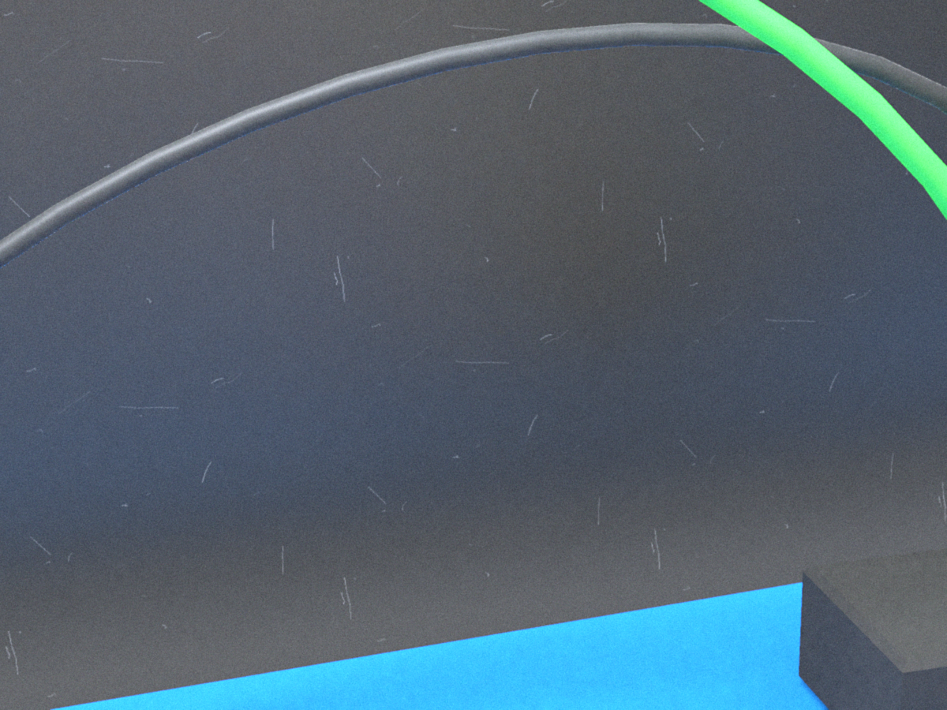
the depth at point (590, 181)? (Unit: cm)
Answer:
76.4
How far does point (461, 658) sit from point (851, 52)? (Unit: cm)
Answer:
19.9
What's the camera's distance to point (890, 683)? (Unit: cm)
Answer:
65.3
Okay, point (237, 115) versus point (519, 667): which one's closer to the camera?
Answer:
point (237, 115)
